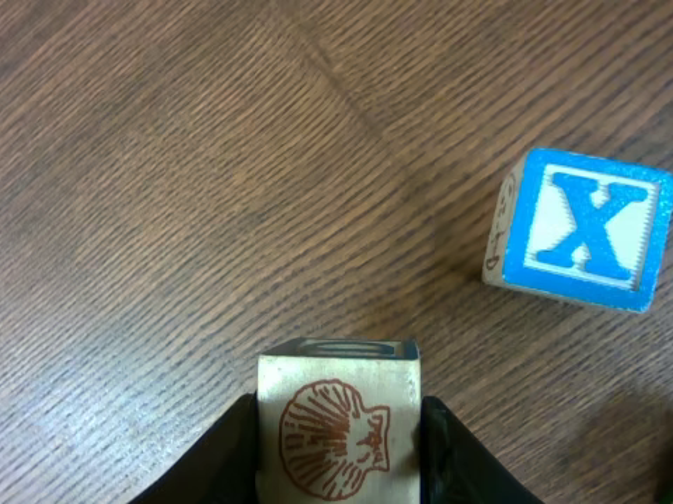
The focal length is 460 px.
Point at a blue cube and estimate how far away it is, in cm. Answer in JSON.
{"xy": [583, 212], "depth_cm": 9.3}
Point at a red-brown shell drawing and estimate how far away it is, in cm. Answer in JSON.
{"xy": [334, 431], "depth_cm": 8.2}
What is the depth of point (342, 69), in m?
0.136
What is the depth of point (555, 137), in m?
0.124
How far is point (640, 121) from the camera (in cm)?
12.0
